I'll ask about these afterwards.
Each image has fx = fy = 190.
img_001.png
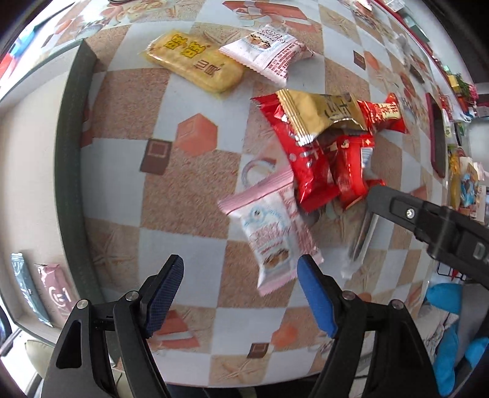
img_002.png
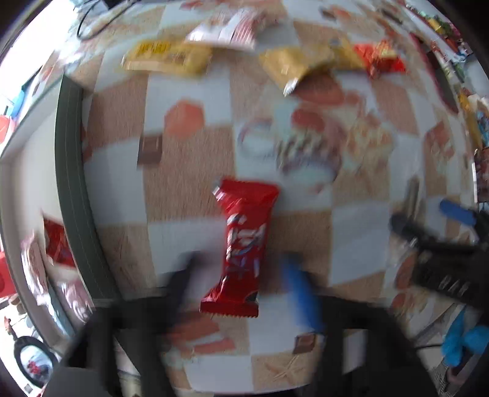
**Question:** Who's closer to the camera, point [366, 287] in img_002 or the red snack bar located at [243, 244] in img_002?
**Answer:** The red snack bar located at [243, 244] in img_002.

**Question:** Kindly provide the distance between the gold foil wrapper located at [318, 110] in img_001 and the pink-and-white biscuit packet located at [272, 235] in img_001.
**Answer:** 101 millimetres.

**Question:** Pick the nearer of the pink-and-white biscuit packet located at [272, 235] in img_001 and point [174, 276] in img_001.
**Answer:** Point [174, 276] in img_001.

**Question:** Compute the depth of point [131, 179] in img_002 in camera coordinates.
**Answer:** 123 millimetres.

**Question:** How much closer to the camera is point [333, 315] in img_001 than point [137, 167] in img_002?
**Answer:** 61 millimetres.

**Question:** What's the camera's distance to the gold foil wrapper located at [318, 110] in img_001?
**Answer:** 116 millimetres.

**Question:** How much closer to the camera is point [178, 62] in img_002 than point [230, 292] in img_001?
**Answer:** 48 millimetres.

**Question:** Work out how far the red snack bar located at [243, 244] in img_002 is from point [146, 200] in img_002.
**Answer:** 76 millimetres.

